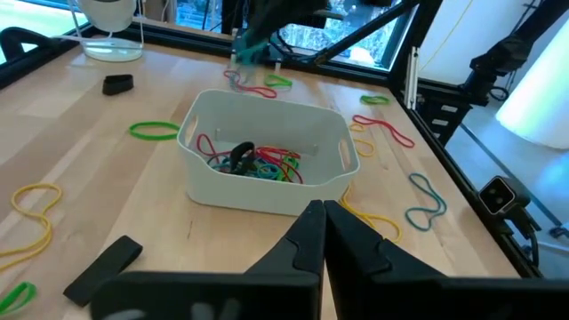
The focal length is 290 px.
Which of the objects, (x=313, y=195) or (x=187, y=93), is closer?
(x=313, y=195)

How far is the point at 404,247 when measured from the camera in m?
0.34

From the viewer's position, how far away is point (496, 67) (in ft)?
2.30

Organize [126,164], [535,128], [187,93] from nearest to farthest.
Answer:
[126,164] < [187,93] < [535,128]

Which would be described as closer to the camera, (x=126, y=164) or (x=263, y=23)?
(x=263, y=23)

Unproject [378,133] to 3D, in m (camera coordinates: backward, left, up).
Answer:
(-0.551, -0.175, 0.057)

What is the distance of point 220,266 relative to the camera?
0.898 ft

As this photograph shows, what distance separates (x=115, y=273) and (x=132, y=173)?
0.14m

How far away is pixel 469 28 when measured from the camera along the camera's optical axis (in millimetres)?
2210

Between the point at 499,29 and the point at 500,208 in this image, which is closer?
the point at 500,208

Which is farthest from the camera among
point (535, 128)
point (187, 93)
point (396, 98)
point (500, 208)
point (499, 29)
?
point (535, 128)

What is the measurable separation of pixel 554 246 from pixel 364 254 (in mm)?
2126

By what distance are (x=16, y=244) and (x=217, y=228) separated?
6.76 inches

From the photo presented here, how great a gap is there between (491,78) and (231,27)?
0.76 metres

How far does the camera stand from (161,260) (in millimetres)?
265

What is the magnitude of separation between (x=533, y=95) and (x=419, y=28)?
247.9 centimetres

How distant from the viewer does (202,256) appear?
277 millimetres

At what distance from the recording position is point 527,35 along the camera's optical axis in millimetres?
668

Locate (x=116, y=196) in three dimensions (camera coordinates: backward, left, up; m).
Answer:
(-0.312, 0.185, -0.035)

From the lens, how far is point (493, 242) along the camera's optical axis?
38.0 centimetres

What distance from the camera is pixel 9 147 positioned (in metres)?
0.33

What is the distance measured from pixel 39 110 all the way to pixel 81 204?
0.656 ft

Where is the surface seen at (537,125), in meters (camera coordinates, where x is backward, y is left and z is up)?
(-2.425, -2.133, 0.323)
